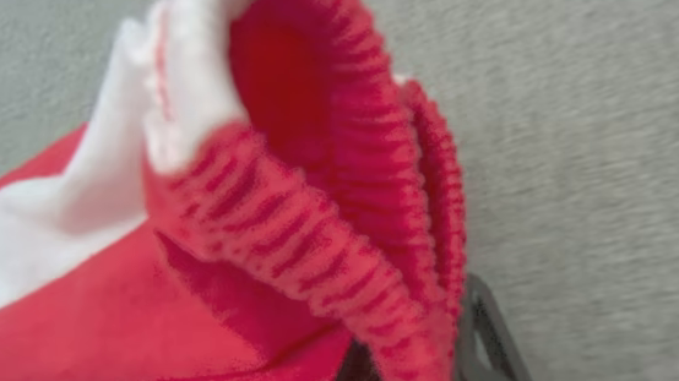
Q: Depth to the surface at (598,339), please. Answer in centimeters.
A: Roughly 10.0 centimeters.
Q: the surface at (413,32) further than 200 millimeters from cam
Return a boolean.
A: false
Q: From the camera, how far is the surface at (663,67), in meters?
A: I'd estimate 0.114 meters.
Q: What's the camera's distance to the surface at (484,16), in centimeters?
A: Its depth is about 14.0 centimeters.
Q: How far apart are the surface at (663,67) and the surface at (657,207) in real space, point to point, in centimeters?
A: ~3.0 centimeters
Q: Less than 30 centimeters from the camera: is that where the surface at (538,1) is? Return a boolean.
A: true
